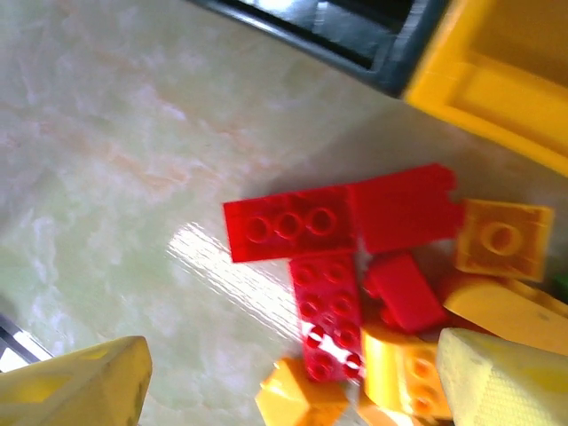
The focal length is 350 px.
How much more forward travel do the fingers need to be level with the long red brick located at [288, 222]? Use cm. 8.5 cm.
